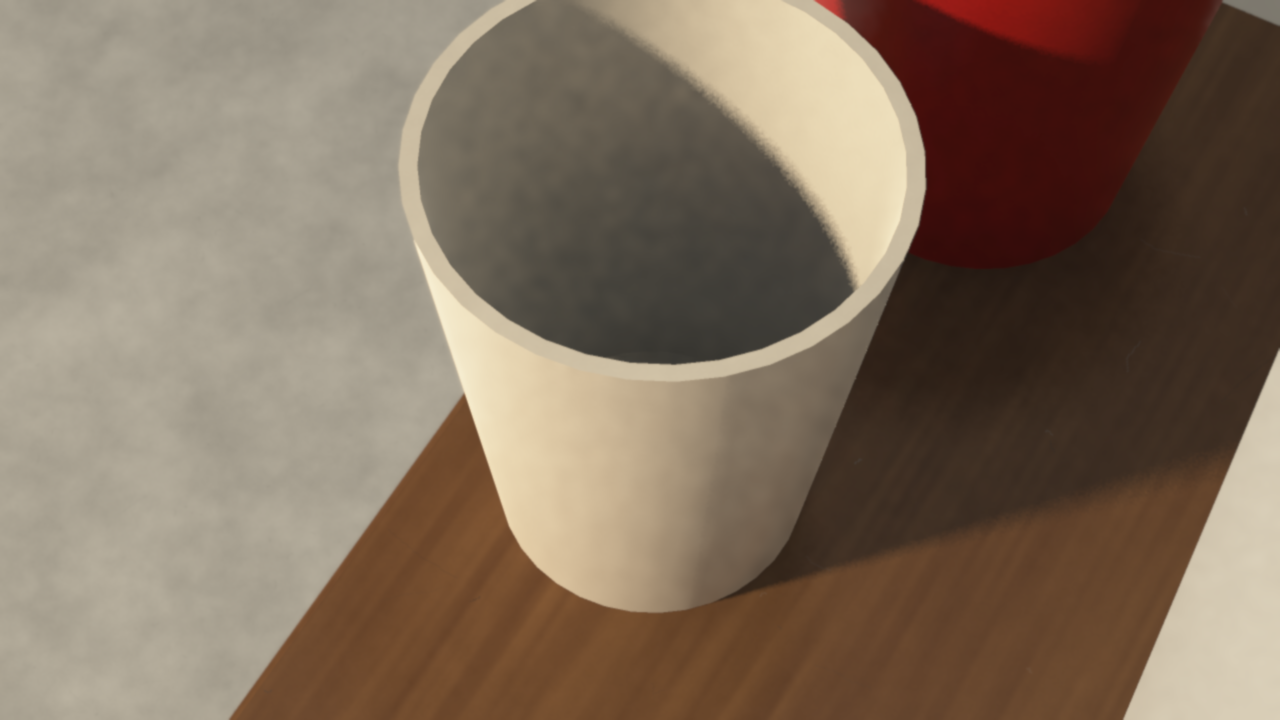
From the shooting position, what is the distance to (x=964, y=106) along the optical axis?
17.86 inches

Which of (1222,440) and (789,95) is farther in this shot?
(1222,440)

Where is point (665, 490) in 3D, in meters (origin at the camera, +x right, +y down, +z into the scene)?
(0.004, 0.022, 0.411)

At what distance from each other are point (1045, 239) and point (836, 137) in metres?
0.092

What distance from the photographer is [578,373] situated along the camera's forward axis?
1.230ft

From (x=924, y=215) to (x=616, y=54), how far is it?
9.2cm

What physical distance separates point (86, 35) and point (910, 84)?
4.106ft

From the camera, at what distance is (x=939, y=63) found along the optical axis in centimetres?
44.4

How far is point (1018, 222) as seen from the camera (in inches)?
19.31

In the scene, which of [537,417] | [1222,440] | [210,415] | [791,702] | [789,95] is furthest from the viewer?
[210,415]

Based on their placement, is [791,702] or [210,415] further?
[210,415]

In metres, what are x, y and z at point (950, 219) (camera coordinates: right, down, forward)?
(0.062, -0.028, 0.492)

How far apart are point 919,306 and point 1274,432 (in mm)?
231

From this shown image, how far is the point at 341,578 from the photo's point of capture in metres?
0.468

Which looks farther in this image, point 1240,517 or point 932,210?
point 932,210

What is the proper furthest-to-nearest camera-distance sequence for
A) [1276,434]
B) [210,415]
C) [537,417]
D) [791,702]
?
[210,415] → [791,702] → [537,417] → [1276,434]

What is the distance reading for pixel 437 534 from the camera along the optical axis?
1.552ft

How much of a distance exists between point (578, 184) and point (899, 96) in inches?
2.85

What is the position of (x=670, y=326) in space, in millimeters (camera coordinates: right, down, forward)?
(6, -7, 485)

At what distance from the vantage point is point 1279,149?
1.726 feet

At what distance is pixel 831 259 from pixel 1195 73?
0.137 m

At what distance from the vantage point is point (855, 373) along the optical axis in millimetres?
415

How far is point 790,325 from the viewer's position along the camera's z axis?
1.521 ft
